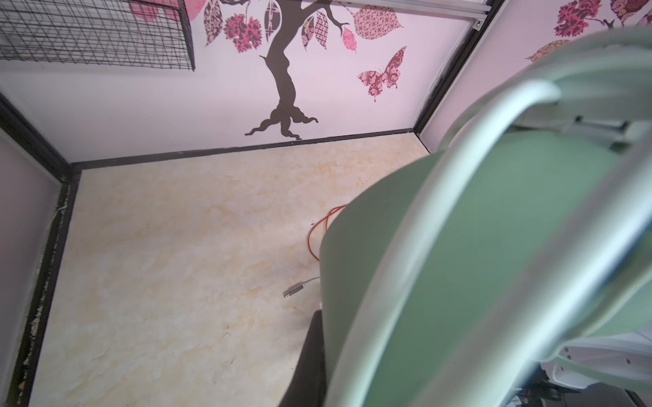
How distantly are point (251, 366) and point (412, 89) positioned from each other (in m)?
0.94

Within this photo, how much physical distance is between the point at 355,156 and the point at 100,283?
72.8cm

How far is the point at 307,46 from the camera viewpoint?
616 mm

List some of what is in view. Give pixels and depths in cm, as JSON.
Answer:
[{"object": "silver plug", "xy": [294, 290], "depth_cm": 53.1}]

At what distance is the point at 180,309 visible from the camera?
0.47 metres

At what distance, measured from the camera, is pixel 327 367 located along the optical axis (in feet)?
0.21

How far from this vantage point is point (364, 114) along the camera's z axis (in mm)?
878

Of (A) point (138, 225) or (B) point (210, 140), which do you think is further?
(B) point (210, 140)

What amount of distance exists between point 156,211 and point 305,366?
2.152 ft

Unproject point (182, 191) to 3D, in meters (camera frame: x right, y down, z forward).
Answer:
(-0.393, -0.004, 0.609)

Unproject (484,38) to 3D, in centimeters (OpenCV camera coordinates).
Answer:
(49.8, -46.7, 73.3)

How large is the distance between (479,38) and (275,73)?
663mm

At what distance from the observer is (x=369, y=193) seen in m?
0.07

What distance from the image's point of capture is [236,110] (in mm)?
671

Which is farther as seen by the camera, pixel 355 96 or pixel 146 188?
pixel 355 96

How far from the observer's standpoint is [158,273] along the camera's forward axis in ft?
1.61

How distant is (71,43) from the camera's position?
0.44 m

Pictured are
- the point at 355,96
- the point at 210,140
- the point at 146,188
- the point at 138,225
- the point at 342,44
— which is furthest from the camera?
the point at 355,96
